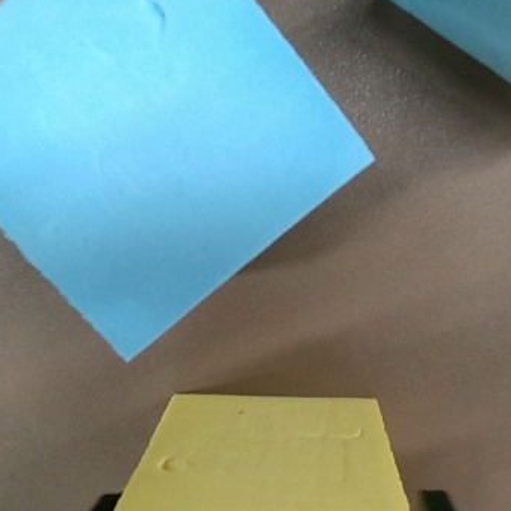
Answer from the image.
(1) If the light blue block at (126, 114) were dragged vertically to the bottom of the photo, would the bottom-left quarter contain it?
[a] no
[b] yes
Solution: [b]
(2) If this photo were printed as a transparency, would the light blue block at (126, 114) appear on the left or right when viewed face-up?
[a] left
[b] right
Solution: [a]
